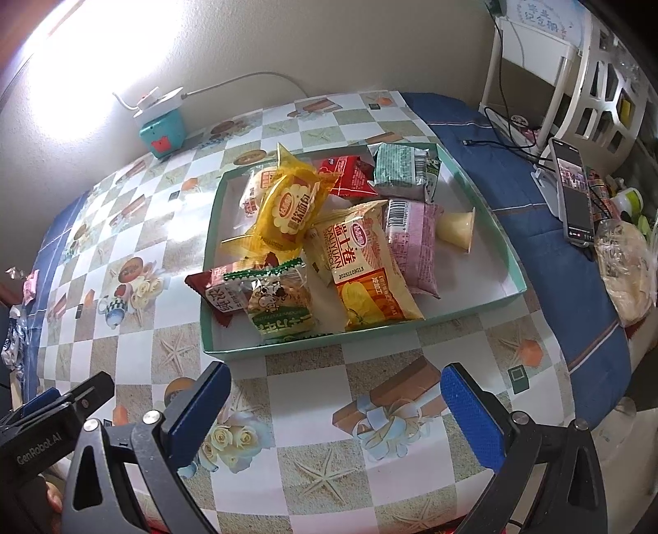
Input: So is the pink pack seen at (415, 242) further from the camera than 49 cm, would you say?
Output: No.
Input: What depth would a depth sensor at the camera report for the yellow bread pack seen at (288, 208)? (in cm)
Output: 19.1 cm.
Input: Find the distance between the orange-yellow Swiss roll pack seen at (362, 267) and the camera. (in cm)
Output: 17.7 cm.
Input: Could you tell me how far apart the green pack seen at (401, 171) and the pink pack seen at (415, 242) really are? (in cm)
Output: 7.3 cm.
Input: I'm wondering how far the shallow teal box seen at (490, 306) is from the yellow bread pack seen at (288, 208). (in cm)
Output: 19.2 cm.
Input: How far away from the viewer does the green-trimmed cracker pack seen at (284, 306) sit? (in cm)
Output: 17.8 cm.
